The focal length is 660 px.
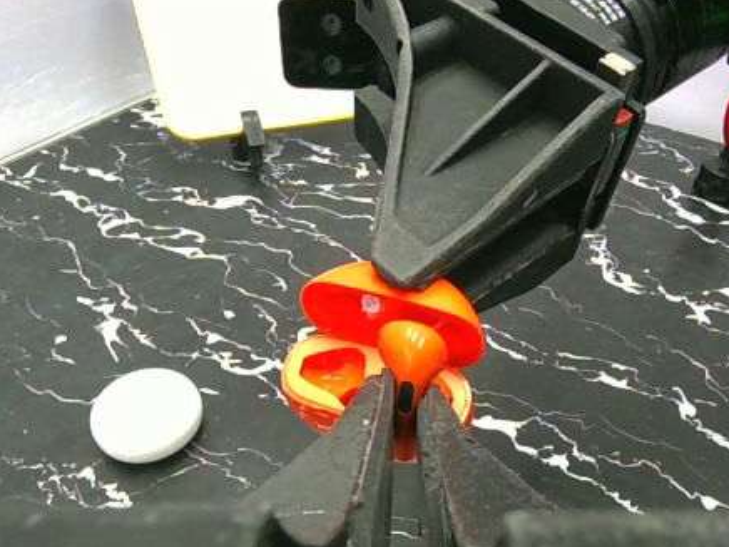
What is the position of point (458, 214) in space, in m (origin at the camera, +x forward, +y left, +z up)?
(0.167, -0.024, 0.015)

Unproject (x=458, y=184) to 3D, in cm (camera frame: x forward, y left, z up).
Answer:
(17.3, -2.5, 2.3)

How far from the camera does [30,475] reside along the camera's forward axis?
11.67 inches

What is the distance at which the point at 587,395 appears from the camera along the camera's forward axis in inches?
13.07

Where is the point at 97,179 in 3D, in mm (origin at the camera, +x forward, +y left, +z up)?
(502, 195, 68)

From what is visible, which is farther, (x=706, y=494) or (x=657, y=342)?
(x=657, y=342)

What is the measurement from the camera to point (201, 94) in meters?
0.510

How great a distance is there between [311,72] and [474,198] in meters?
0.139

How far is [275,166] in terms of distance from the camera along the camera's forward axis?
52.1 cm

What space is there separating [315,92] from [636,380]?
33.3 centimetres

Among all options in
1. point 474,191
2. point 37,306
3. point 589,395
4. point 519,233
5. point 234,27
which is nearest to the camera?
point 474,191

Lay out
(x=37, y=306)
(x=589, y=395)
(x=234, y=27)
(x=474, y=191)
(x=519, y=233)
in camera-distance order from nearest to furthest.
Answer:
(x=474, y=191) < (x=519, y=233) < (x=589, y=395) < (x=37, y=306) < (x=234, y=27)

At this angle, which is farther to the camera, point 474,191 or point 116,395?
point 116,395

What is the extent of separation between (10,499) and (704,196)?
48.8cm

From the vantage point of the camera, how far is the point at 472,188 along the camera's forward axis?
0.173m

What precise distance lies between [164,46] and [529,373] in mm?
370

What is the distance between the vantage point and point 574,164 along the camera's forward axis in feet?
0.576

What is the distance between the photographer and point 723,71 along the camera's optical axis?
0.577 meters

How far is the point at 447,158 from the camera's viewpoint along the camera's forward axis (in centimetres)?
17.7

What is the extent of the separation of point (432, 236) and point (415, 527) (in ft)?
0.532

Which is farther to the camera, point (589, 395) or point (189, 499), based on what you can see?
point (589, 395)

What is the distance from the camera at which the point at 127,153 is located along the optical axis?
53.6cm

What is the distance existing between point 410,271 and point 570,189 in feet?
0.241
